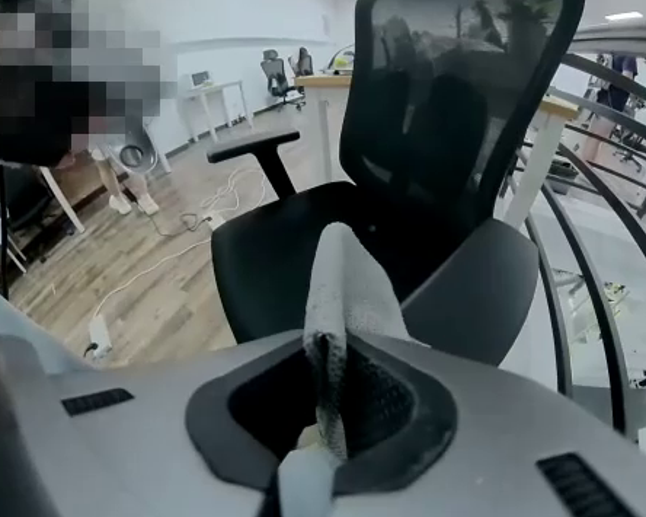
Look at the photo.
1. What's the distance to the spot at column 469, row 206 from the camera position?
Looks like 34.8 cm.
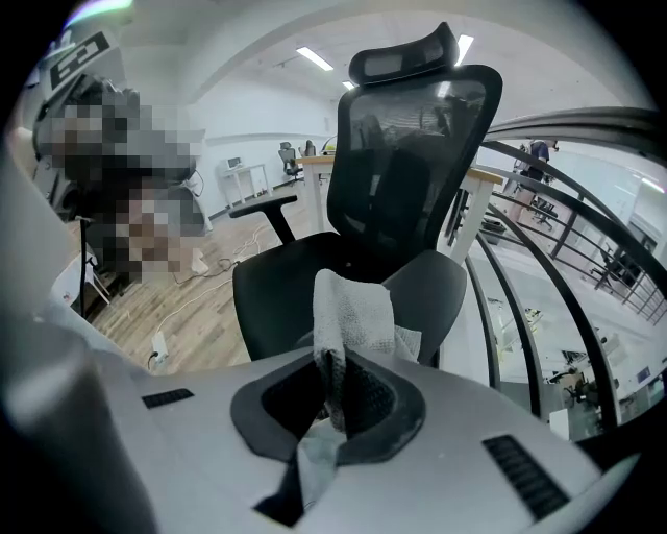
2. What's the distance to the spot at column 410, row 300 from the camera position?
Looks like 14.7 cm.
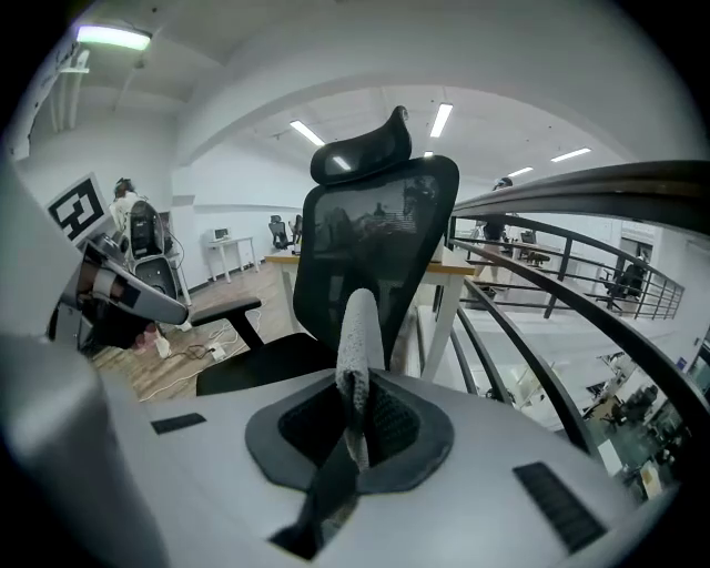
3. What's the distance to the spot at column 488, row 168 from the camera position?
Looks like 352.2 cm.
